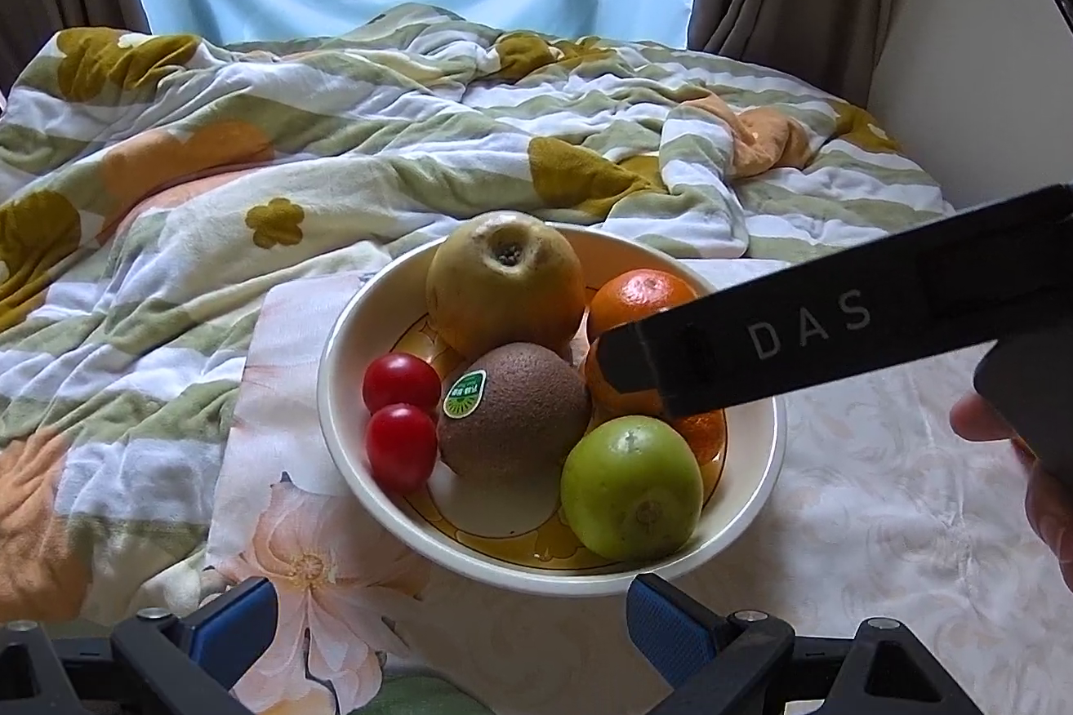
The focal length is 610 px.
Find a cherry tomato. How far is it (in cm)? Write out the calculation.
Position in the image: (402, 432)
Edges: (401, 404), (401, 492)
Size in the image = 492 - 404 = 88 px
Physical size ≈ 3.3 cm
Depth = focal length × physical size / size in the image = 610 × 3.3 / 88 = 22.9 cm
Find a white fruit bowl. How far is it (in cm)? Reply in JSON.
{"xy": [502, 536], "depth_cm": 23.1}
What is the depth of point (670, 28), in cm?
117.5
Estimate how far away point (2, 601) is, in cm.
43.7
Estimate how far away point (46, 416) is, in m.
0.520
